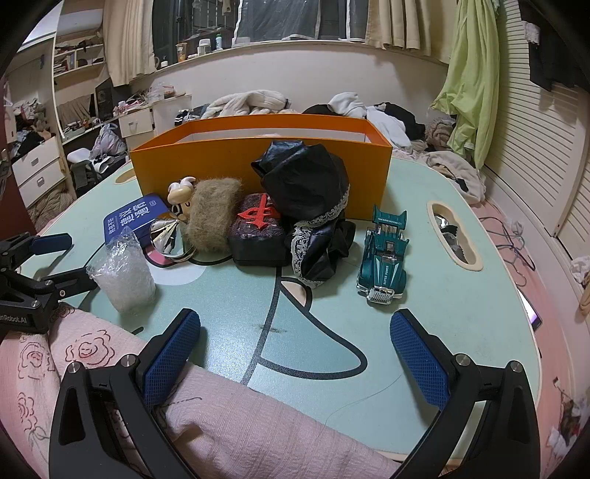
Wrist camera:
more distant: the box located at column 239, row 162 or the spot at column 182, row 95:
The spot at column 182, row 95.
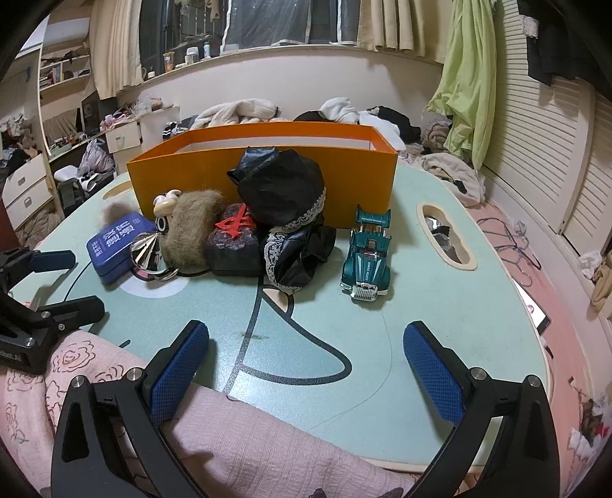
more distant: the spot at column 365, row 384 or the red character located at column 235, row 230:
The red character located at column 235, row 230.
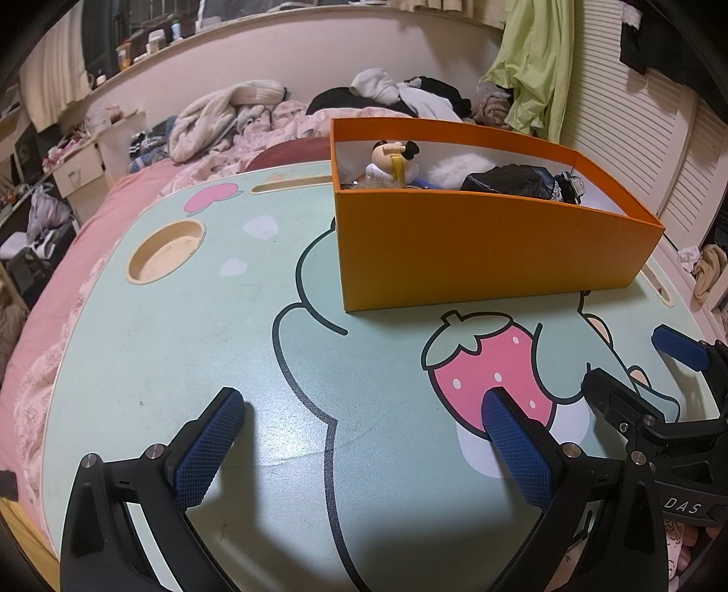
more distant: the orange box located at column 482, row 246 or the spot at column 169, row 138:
The spot at column 169, row 138.
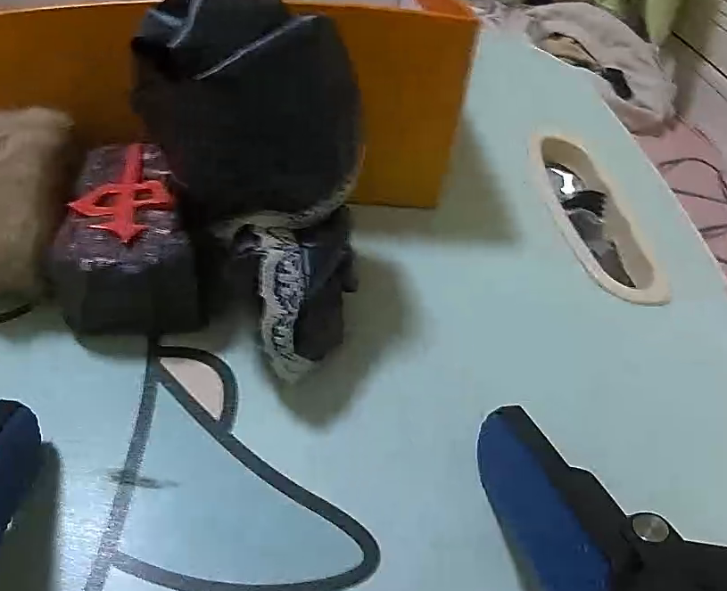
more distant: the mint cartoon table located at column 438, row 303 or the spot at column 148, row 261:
The mint cartoon table located at column 438, row 303.
